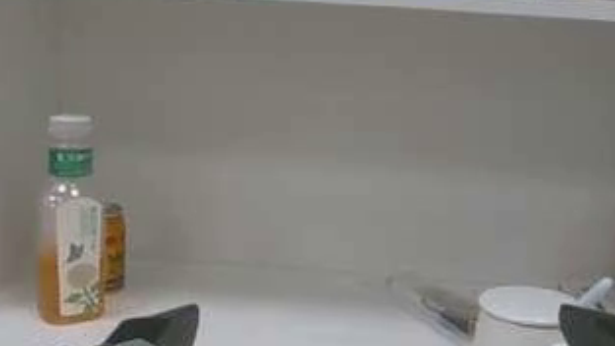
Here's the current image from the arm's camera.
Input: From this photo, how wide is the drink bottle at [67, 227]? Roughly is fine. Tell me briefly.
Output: roughly 56 millimetres
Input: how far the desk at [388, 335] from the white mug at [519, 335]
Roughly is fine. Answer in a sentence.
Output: It's about 213 millimetres.
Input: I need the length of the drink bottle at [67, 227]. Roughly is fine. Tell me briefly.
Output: About 197 millimetres, I think.
